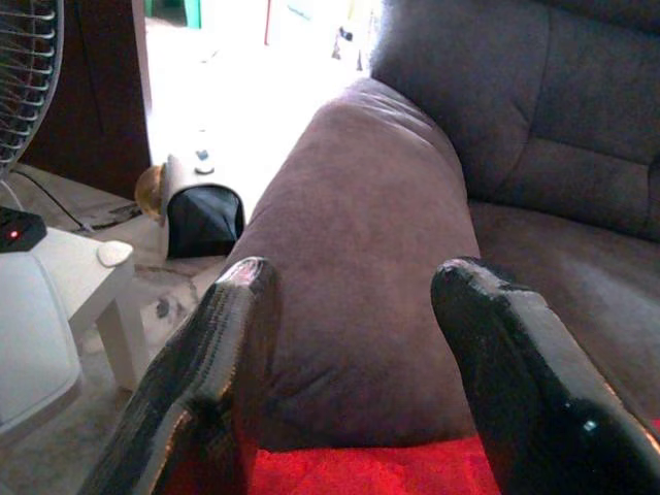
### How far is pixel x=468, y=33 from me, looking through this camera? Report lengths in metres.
0.631

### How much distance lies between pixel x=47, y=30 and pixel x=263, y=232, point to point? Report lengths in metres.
0.195

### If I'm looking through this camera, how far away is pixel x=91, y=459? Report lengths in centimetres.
67.7

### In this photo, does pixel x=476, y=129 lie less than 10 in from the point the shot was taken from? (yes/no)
no

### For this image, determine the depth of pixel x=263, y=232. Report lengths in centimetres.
34.8

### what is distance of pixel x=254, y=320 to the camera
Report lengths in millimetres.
72

